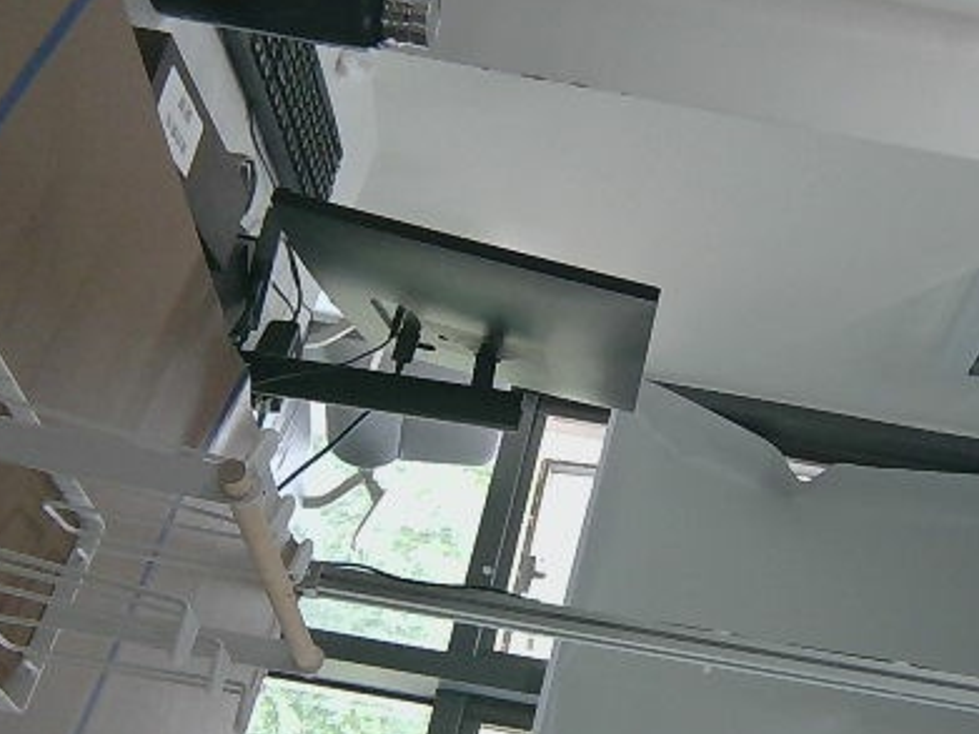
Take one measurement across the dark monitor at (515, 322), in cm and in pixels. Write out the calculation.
True size: about 31.6 cm
Opposite edges: (309, 268), (645, 356)
Size in pixels = sqrt((645 - 309)^2 + (356 - 268)^2) = 347 px
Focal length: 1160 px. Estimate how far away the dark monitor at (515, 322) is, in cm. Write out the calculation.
Distance = focal length * true size / size in pixels = 1160 * 31.6 / 347 = 105.6 cm
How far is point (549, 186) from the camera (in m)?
2.514
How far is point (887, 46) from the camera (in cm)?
241.2
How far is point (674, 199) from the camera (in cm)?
248.9
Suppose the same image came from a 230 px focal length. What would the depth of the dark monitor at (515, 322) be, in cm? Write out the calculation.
Distance = focal length * true size / size in pixels = 230 * 31.6 / 347 = 20.9 cm
